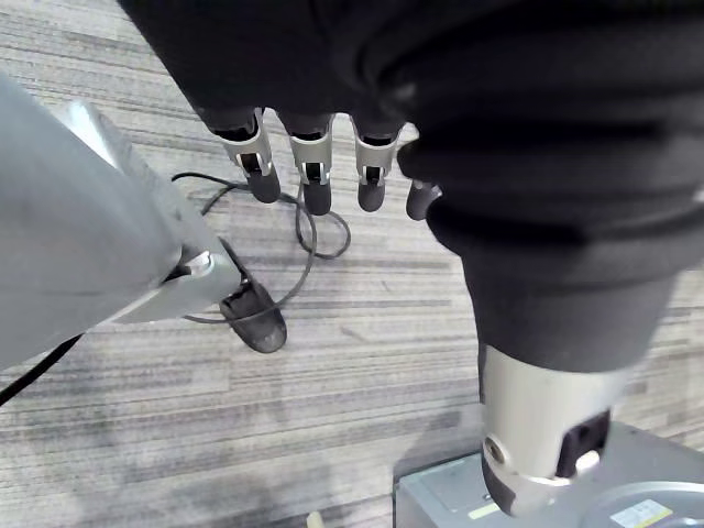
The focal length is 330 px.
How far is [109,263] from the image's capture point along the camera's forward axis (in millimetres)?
122

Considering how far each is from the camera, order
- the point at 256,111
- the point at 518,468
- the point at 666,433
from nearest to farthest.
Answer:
the point at 518,468 < the point at 256,111 < the point at 666,433

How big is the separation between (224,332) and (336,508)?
346 millimetres

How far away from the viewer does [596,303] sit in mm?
61

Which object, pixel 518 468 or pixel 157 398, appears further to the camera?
pixel 157 398

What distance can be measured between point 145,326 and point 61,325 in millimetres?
407

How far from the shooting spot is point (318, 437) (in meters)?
0.541

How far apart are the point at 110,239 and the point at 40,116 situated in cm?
4.2

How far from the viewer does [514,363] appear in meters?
0.077

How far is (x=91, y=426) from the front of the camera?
0.449 m

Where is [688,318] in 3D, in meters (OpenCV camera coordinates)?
(0.823, 0.111, 0.830)

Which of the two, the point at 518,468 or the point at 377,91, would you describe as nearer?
the point at 377,91

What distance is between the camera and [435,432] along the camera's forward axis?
60.5cm

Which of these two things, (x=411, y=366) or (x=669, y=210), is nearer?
(x=669, y=210)

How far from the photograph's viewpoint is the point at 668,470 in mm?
510

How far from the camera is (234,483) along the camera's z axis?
0.505 meters

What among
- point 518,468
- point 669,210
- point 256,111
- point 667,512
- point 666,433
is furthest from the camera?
point 666,433

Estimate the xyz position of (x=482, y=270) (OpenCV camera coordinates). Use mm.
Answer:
(25, -1, 69)

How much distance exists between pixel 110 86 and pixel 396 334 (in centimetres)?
54.8

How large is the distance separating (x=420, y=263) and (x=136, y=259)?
19.40 inches

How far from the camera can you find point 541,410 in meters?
0.079

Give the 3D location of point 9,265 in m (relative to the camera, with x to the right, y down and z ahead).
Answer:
(-0.087, -0.002, 0.081)

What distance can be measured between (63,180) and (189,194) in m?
0.417
